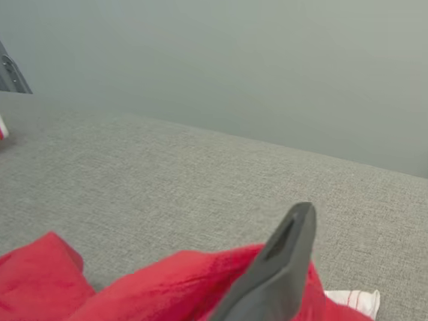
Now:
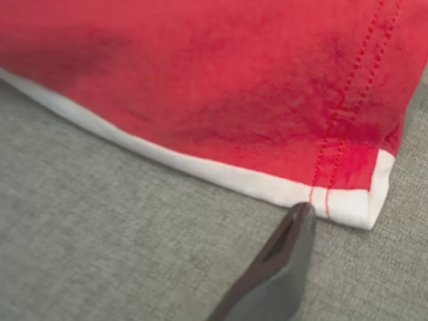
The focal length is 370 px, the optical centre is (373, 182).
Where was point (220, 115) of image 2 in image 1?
out of view
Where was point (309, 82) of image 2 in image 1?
out of view
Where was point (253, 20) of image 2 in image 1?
out of view
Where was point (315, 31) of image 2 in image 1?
out of view
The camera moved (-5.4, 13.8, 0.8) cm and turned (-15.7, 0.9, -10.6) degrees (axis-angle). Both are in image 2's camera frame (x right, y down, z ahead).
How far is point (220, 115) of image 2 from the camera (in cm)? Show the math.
Match in image 1: out of view, so can't triangulate
Depth ≈ 10.6 cm
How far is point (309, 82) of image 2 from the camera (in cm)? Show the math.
Match in image 1: out of view, so can't triangulate
Depth ≈ 10.5 cm
